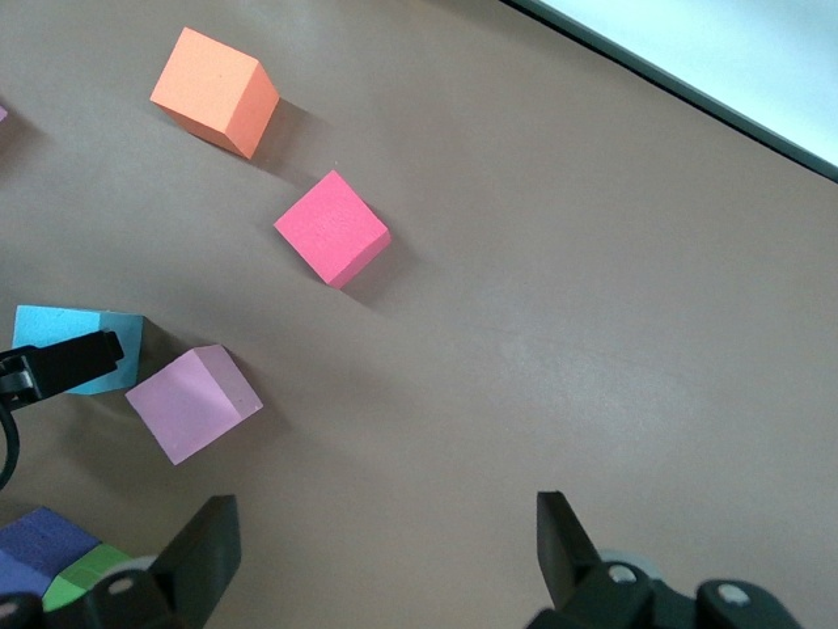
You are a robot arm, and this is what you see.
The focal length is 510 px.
If the gripper sweeps from the far right of the camera view to the far left, does it pass the orange block seen at (214, 88) before or after passing its current position?
after
If you push the blue block seen at (42, 326) sideways from its left side, as seen from the camera, does it move away from the gripper or toward the gripper?
toward the gripper
If you cropped rows off the bottom of the photo one at a time, which of the orange block seen at (214, 88) or the blue block seen at (42, 326) would disappear first?
the blue block
If the image were mistakenly rotated a full 360 degrees, which side of centre would the green block seen at (83, 575) land on, left or right?
left
Sliding the orange block seen at (214, 88) toward the green block seen at (83, 575)? Push it left or right, as the camera sees it?
left
When the gripper slides sideways to push the blue block seen at (42, 326), which side of the gripper trails, right or left, from the camera's view?
right
